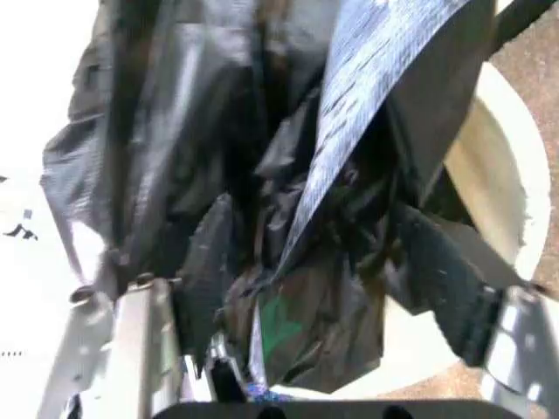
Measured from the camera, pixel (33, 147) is 0.50 m away.
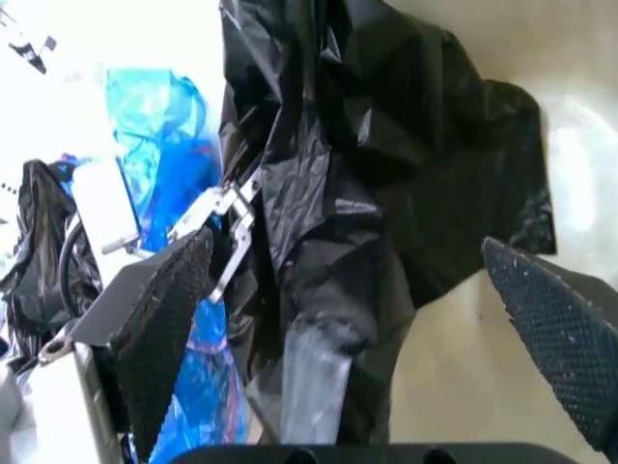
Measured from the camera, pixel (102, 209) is 0.20 m away.
